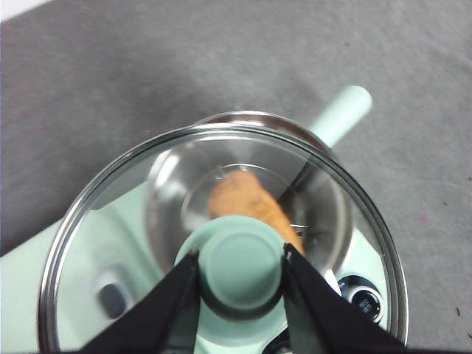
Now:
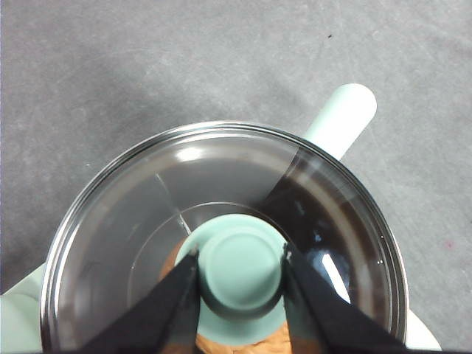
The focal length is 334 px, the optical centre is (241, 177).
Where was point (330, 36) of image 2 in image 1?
[346, 44]
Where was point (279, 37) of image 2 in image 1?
[304, 42]
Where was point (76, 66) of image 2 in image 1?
[143, 54]
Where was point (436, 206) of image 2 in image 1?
[416, 188]
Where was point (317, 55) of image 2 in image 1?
[334, 60]
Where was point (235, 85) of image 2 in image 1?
[265, 79]
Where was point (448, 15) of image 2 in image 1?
[450, 33]
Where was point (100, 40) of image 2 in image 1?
[162, 34]
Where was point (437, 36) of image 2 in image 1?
[438, 51]
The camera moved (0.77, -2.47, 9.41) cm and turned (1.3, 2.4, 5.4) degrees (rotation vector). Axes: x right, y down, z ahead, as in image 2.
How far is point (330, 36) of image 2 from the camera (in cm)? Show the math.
Match in image 1: (346, 44)
Lens distortion: small
With the camera's turn undone = (346, 44) rotated by (-1.3, -2.4, -5.4) degrees = (318, 46)
Disparity in x = 318 - 330 = -12 px
Pixels from centre = 318 - 241 = 77 px
Depth = (focal length × move right - pixels from centre × move ahead) / disparity = (334 × 0.77 - 77 × 9.41) / (-12) = (257.18 - 724.57) / (-12) = -467.39 / (-12) = 38.9 cm
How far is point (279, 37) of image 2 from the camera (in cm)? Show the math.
Match in image 1: (304, 42)
Lens distortion: small
With the camera's turn undone = (304, 42) rotated by (-1.3, -2.4, -5.4) degrees = (277, 47)
Disparity in y = 47 - 37 = 10 px
Pixels from centre = 47 - 177 = -130 px
Depth = (focal length × move down - pixels from centre × move ahead) / disparity = (334 × (-2.47) - (-130) × 9.41) / 10 = (-824.98 - (-1223.3)) / 10 = 398.32 / 10 = 39.8 cm
